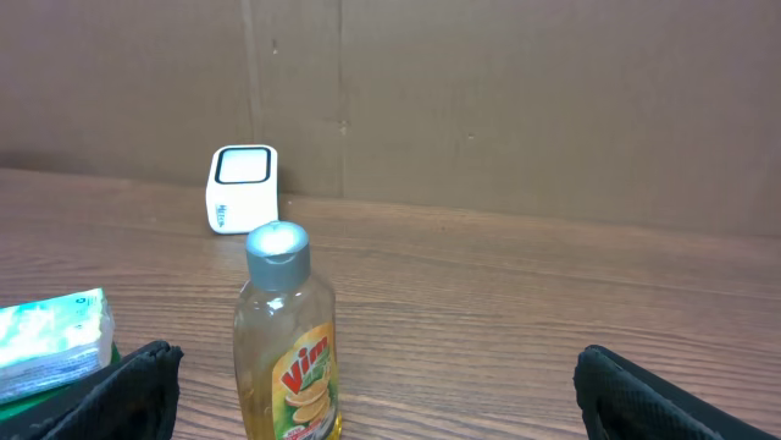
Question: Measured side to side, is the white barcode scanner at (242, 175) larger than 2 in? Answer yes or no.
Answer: yes

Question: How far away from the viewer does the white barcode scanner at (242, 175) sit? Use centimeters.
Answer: 53.5 cm

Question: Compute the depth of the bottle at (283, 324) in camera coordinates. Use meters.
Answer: 0.198 m

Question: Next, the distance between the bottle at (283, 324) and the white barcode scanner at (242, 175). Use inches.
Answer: 15.1 in

